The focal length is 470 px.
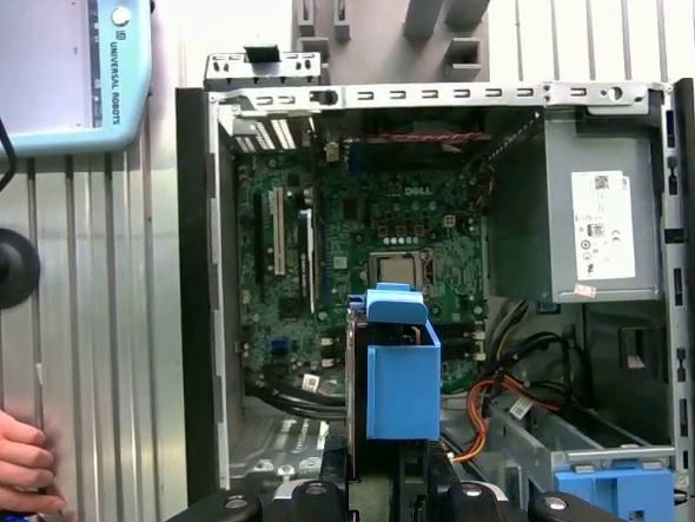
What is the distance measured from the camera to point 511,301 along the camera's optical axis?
0.474m

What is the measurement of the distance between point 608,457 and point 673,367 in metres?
0.078

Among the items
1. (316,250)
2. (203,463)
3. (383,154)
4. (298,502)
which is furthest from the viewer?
(316,250)

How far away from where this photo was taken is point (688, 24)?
1.639 feet

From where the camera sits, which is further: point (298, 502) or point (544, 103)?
point (544, 103)

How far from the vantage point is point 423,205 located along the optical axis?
47.0 cm

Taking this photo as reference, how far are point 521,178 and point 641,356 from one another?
0.534 feet

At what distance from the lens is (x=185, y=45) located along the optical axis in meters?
0.497

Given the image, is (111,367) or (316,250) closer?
(316,250)

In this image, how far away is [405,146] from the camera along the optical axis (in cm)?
34.9

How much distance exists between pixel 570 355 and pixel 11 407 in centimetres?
57.9

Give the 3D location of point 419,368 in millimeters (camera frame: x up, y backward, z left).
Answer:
(-29, -123, -19)

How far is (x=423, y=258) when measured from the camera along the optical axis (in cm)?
46.5

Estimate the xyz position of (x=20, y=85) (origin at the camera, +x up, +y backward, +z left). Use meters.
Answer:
(0.172, -0.465, 0.321)

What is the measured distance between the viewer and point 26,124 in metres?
0.461

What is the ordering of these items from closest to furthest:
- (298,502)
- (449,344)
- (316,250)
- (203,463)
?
(298,502)
(203,463)
(316,250)
(449,344)

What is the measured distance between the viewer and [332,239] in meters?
0.468

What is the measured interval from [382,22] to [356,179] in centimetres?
17.1

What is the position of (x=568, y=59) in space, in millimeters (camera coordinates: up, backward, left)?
(218, -498, -239)

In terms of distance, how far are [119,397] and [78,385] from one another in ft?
0.147

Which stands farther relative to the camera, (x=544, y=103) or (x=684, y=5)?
(x=684, y=5)

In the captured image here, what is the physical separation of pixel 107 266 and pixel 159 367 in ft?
0.382

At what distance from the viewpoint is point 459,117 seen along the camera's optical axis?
1.085ft
